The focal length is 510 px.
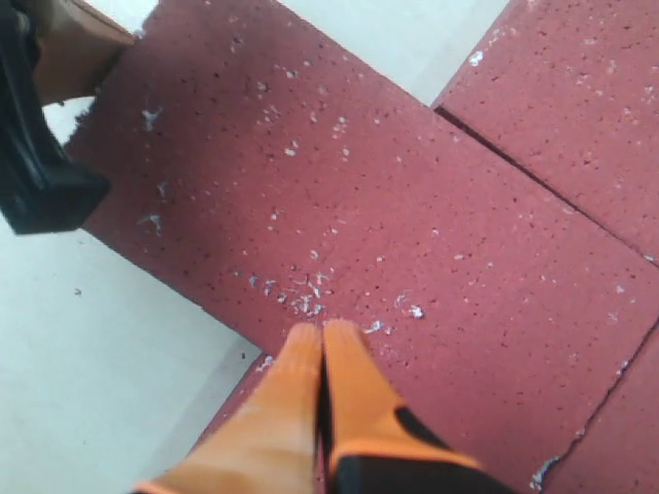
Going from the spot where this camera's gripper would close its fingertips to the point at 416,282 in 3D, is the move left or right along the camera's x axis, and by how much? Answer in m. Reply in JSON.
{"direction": "right", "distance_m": 0.036}

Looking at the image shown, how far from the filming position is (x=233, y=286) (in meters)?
0.205

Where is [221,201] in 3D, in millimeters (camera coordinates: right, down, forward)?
(-43, -10, 205)

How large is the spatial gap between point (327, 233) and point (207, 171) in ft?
0.179

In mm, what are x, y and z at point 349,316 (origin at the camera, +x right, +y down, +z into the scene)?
(9, 37, 207)

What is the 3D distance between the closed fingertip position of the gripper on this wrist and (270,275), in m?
0.089

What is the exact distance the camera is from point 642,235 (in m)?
0.209

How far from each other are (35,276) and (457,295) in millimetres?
205

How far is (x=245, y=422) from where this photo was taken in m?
0.075

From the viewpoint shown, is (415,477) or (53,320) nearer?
(415,477)

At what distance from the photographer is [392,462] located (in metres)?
0.066

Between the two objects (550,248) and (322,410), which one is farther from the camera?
(550,248)

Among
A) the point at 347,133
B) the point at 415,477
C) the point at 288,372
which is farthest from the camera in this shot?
the point at 347,133

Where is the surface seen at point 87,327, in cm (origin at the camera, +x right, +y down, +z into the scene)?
(-12.1, 5.1, 25.6)

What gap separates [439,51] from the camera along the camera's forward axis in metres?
0.255

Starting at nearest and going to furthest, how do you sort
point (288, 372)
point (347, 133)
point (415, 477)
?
point (415, 477)
point (288, 372)
point (347, 133)

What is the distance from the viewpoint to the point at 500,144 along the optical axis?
20.8 centimetres

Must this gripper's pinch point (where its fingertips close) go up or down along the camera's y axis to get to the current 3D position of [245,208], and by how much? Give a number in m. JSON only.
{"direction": "up", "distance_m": 0.039}

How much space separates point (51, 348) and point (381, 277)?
0.172m

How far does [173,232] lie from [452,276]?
11.4 centimetres

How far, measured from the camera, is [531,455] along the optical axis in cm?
21.0

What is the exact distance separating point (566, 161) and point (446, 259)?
0.063 meters

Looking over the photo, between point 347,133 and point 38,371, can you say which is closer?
point 347,133

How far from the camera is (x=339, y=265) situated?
0.206 m

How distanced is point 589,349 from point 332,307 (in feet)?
0.349

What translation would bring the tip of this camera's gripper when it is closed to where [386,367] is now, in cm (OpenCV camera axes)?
(2.4, 2.6, 8.7)

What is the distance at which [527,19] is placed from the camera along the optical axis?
0.678 feet
